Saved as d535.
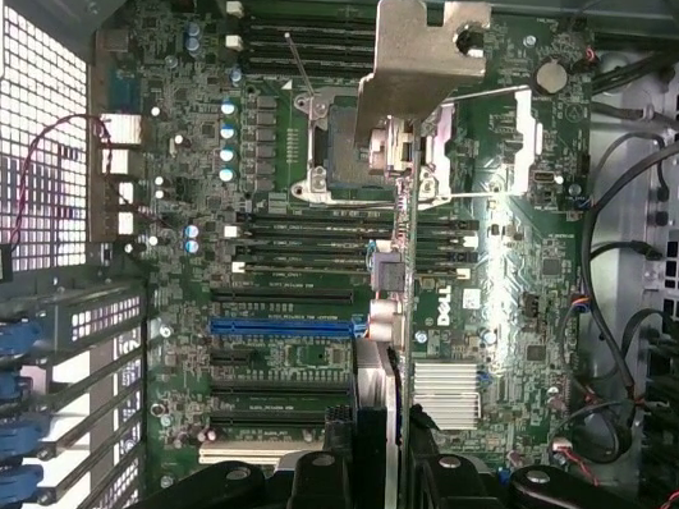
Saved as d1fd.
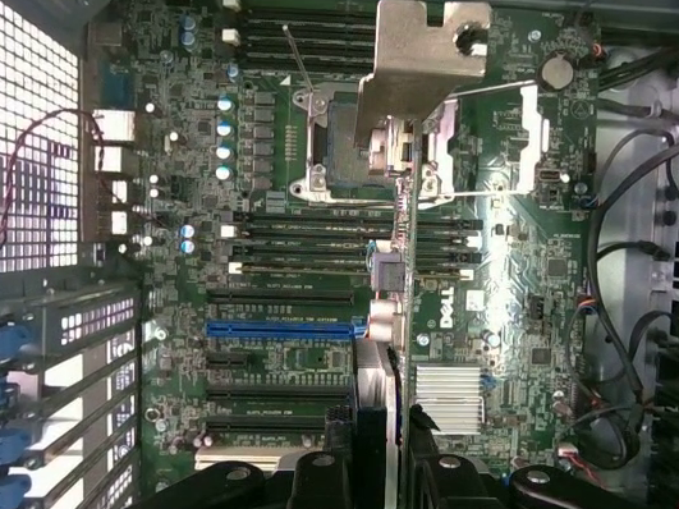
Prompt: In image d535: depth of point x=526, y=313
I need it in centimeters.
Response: approximately 32.9 centimeters

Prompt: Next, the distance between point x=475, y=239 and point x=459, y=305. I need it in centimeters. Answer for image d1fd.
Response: approximately 4.3 centimeters

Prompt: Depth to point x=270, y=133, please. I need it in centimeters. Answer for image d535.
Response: approximately 32.2 centimeters

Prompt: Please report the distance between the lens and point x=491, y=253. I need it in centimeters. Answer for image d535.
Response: approximately 32.8 centimeters

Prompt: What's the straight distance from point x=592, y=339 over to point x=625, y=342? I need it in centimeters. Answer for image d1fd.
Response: approximately 2.4 centimeters

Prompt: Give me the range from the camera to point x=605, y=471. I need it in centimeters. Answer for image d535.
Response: approximately 33.1 centimeters

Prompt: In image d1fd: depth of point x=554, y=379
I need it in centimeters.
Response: approximately 32.3 centimeters

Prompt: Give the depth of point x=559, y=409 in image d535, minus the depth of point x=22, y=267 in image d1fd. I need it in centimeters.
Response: 10.6 centimeters

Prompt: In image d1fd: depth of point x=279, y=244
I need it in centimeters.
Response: approximately 31.5 centimeters

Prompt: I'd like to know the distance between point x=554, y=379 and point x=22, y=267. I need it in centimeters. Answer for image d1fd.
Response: approximately 30.8 centimeters

